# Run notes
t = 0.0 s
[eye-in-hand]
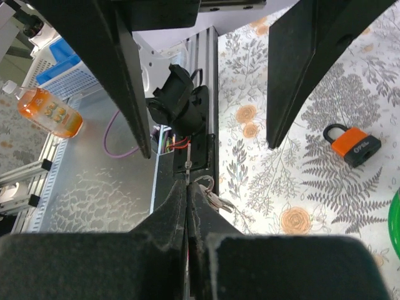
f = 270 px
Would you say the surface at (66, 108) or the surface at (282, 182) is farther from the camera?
The surface at (66, 108) sits farther back.
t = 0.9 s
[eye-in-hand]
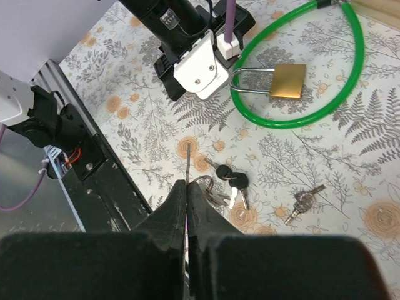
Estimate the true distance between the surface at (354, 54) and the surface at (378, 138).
Roughly 13.3 cm in a straight line.
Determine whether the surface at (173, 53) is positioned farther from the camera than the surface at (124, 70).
No
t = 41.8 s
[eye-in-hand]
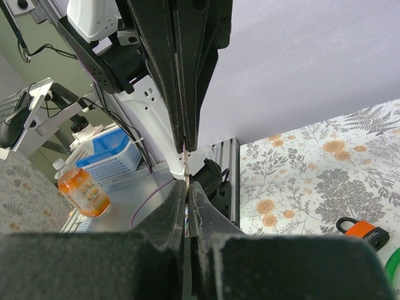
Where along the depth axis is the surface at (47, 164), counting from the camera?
244.4 cm, roughly.
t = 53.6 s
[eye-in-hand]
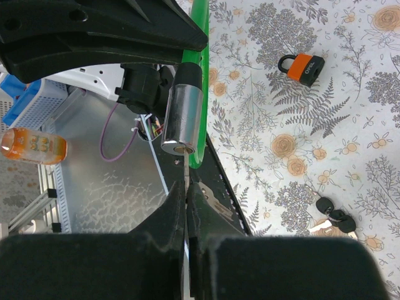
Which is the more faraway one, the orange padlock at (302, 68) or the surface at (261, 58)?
The surface at (261, 58) is the more distant one.
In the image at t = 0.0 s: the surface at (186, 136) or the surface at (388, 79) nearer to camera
I'd say the surface at (388, 79).
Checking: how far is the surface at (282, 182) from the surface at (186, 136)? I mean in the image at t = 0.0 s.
It comes to 20.5 cm.
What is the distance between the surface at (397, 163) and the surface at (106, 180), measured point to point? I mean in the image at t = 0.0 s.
Straight line: 52.9 cm.
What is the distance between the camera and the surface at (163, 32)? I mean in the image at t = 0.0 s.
Maybe 70.9 cm.
